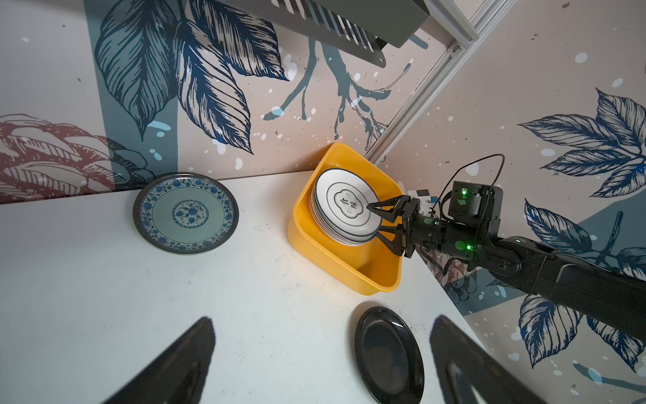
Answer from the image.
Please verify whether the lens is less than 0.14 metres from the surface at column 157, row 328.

no

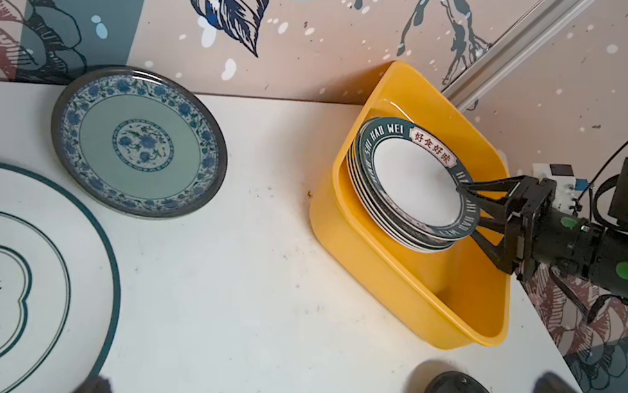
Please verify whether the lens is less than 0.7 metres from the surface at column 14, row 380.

yes

